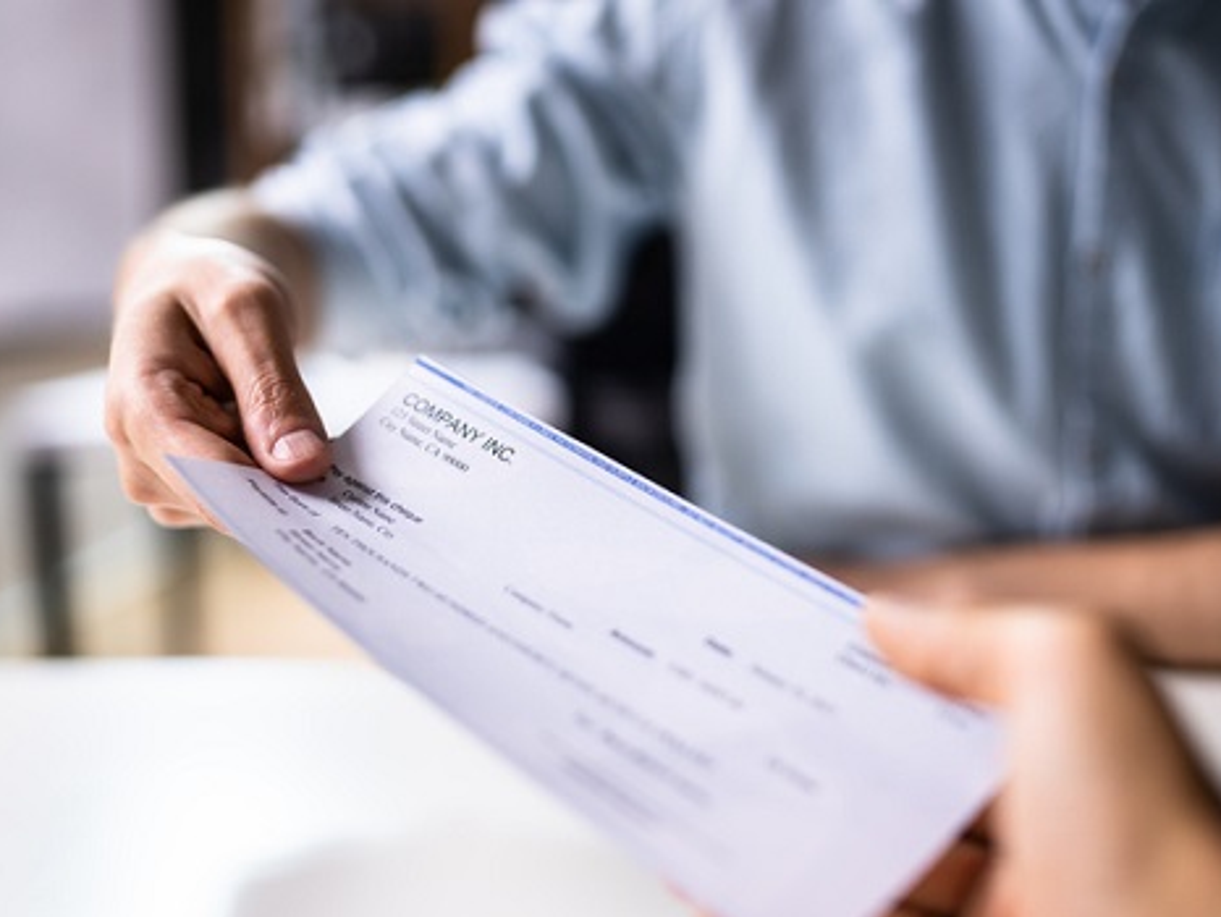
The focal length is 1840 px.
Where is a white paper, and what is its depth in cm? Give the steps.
Location: (632, 658)
Edge pixels: (176, 462), (931, 855)
Span in pixels = sqrt((931 - 176)^2 + (855 - 462)^2) = 851 px
Physical span ≈ 19.0 cm
Depth = focal length * physical span / span in pixels = 1840 * 19.0 / 851 = 41.1 cm
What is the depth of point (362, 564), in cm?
41.9
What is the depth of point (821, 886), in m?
0.38
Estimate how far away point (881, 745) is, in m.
0.40
